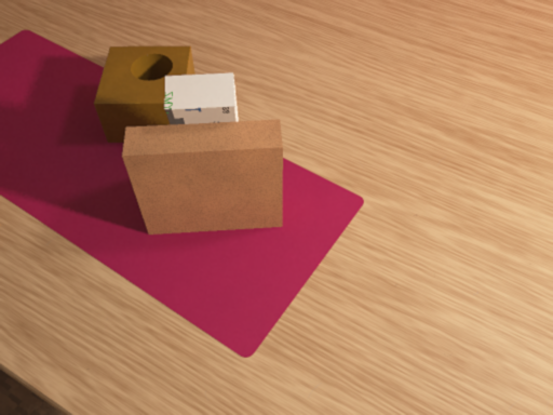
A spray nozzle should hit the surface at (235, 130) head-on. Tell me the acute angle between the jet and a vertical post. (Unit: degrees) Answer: 0 degrees
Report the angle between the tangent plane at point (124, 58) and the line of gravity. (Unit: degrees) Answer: 90 degrees
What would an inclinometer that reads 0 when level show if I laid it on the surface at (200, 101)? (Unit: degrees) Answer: 16 degrees
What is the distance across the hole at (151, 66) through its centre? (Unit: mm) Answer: 47 millimeters
